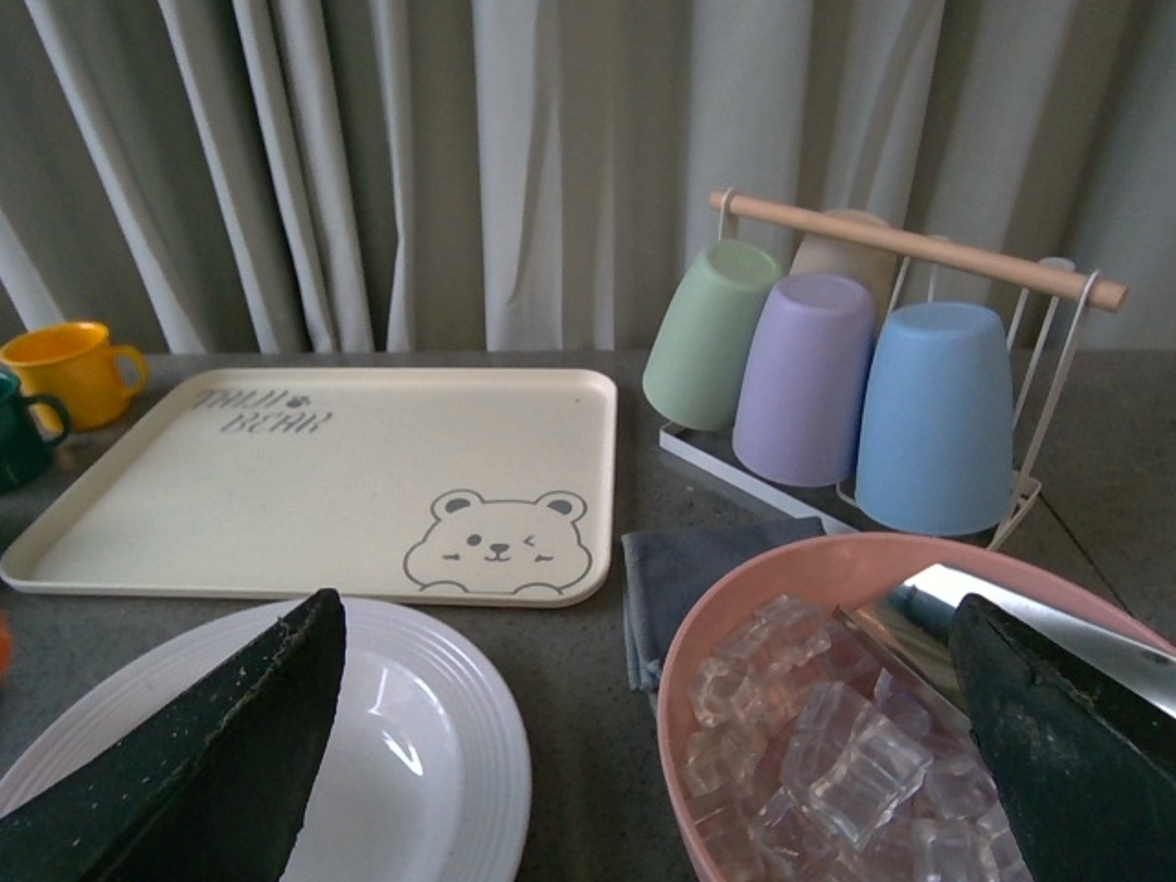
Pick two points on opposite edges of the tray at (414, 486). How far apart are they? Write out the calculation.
Actual size: about 38.3 cm
Edges: (83, 476), (612, 489)
Size in the image = sqrt((612 - 83)^2 + (489 - 476)^2) = 529 px
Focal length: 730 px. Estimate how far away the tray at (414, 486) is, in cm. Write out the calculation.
Distance = focal length * actual size / size in the image = 730 * 38.3 / 529 = 52.9 cm
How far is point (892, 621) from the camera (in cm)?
30.6
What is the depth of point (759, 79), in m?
0.526
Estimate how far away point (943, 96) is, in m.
0.552
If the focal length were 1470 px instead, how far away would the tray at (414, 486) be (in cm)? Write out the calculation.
Distance = focal length * actual size / size in the image = 1470 * 38.3 / 529 = 106.4 cm
